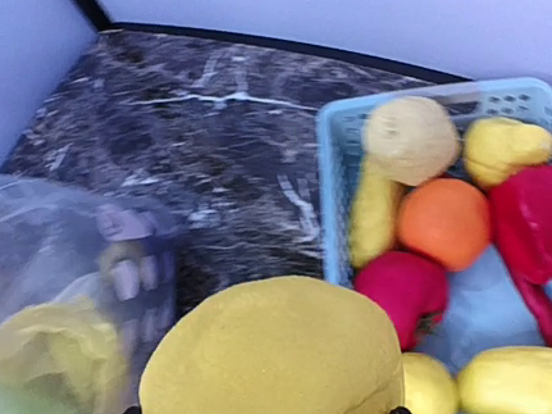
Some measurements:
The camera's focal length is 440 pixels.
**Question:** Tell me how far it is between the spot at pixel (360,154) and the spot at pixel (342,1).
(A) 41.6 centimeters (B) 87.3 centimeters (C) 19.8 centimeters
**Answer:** C

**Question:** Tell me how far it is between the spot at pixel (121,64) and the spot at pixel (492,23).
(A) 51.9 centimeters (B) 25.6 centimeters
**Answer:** A

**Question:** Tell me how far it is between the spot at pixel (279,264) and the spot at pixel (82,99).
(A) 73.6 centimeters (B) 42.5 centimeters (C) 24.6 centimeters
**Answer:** B

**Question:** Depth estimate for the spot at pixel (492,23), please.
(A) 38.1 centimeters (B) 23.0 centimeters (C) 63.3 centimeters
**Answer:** A

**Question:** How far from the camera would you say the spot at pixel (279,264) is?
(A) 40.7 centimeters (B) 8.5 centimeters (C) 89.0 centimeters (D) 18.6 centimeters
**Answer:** A

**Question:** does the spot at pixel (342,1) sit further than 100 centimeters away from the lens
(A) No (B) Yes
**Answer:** A

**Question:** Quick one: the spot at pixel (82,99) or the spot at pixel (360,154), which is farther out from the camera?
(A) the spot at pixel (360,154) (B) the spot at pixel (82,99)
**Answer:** B

